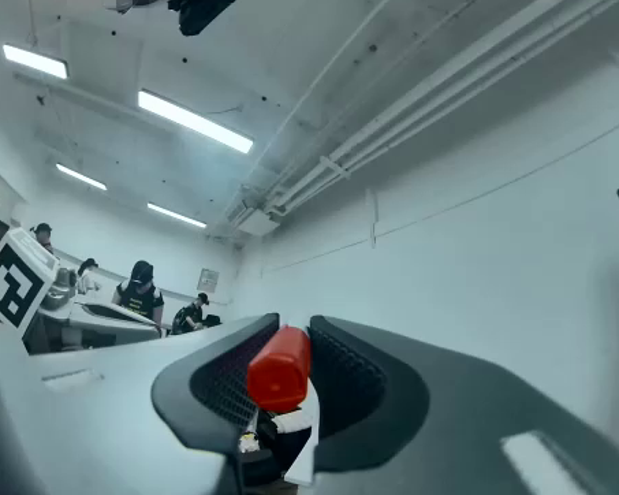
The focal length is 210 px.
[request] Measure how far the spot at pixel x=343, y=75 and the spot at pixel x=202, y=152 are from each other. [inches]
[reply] I'd say 88.2 in.
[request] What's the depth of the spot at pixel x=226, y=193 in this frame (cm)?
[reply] About 363.1 cm.
